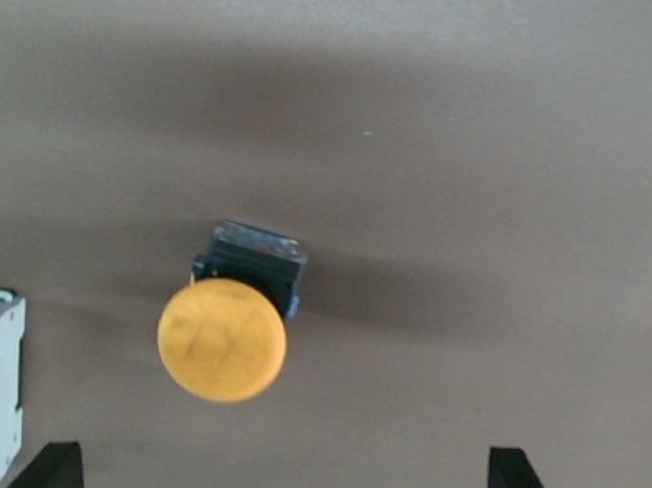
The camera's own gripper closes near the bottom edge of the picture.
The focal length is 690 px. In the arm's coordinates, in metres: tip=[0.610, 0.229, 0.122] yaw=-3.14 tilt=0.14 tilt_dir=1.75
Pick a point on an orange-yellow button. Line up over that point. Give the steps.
Orange-yellow button: pixel (223, 339)
Going straight down, the gripper lands at: (299, 306)
Error right in the picture: about -0.022 m
Error up in the picture: about 0.011 m, ignoring height (the point only appears below the landing spot because of the viewpoint)
Picture right, in the arm's axes = (cos(yaw), sin(yaw)) = (cos(-3.14), sin(-3.14)) = (-1.000, -0.002)
Picture up, in the arm's axes = (-sin(yaw), cos(yaw)) = (0.002, -1.000)
Move = error right * picture right + error up * picture up = -0.022 * (-1.000, -0.002) + 0.011 * (0.002, -1.000) = (0.022, -0.011) m
Goal = tip + move = (0.610, 0.229) + (0.022, -0.011) = (0.632, 0.218) m
Distance to move = sqrt(0.022^2 + (-0.011)^2) = 0.025 m
Lined up to begin with (within 0.02 m)? 0.025 >= 0.02, so no
